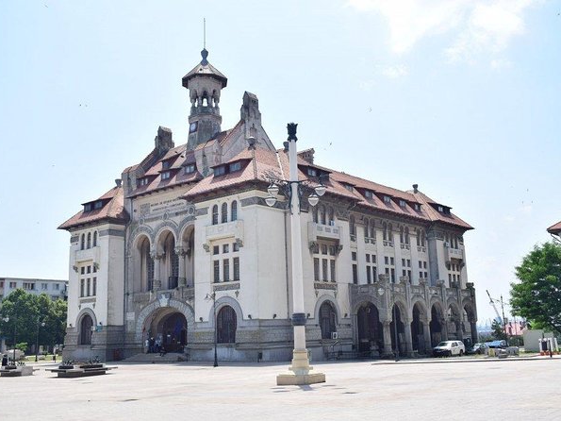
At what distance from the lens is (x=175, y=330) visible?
58.8 meters

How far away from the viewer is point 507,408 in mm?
14782

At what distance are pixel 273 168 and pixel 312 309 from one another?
40.2 feet

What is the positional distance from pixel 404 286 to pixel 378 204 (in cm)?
954

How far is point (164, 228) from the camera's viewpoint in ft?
189

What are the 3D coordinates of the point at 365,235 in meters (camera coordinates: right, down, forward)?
(8.33, 2.45, 60.72)

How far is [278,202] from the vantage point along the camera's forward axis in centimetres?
5100

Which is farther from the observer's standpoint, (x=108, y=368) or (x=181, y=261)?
(x=181, y=261)

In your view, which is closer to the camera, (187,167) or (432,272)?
(187,167)

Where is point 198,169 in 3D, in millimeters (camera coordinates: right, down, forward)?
(-7520, -3760, 56542)

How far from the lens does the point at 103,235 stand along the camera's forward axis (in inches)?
2391

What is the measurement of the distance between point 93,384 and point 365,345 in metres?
32.4

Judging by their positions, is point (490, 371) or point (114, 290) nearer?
point (490, 371)

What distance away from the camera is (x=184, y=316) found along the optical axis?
190ft

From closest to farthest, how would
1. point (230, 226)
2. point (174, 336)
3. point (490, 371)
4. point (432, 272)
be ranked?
1. point (490, 371)
2. point (230, 226)
3. point (174, 336)
4. point (432, 272)

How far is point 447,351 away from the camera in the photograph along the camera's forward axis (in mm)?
55833

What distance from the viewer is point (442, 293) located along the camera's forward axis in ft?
210

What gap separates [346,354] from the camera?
5297cm

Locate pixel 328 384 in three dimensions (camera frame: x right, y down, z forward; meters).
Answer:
(1.89, 6.82, 24.26)

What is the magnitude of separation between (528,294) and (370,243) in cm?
1508

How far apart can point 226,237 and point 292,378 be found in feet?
88.0

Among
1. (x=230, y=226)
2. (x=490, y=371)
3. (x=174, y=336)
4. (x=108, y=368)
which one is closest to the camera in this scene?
(x=490, y=371)

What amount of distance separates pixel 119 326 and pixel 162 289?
6.16m
